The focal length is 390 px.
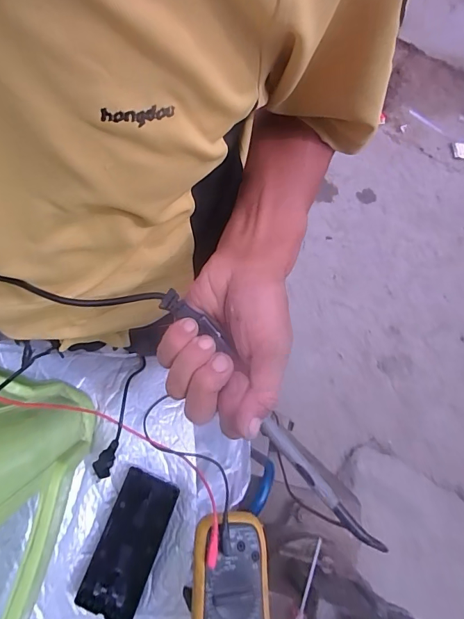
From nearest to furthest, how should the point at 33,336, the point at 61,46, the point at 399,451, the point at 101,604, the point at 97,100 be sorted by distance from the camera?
the point at 61,46 → the point at 97,100 → the point at 33,336 → the point at 101,604 → the point at 399,451

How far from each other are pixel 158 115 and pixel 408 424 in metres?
1.461

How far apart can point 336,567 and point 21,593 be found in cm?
40.0

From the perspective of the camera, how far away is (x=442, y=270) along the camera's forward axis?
160.9cm

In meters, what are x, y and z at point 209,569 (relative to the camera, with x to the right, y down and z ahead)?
(-0.029, 0.272, 0.497)

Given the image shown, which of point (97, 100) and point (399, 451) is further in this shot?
point (399, 451)

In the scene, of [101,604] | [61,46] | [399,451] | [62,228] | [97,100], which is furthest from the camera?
[399,451]

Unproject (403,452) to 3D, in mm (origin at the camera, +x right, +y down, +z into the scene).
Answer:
(535, 424, 1420)

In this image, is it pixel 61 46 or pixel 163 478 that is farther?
pixel 163 478

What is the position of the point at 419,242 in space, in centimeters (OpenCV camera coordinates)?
(75.2, -29.4, 163.7)

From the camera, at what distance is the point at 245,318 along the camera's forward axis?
28.5cm

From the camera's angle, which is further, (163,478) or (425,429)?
(425,429)

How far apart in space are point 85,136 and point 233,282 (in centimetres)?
14.8

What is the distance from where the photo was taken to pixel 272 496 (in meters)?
0.678

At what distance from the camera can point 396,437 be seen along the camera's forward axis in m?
1.428

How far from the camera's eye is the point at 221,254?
31.5 cm

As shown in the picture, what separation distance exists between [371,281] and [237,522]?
4.018ft

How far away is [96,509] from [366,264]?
1299mm

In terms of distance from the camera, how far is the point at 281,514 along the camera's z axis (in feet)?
2.200

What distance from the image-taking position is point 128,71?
17.2 centimetres

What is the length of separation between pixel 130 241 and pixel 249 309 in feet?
0.388

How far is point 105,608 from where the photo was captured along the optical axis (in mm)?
571

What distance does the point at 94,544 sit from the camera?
1.964 ft
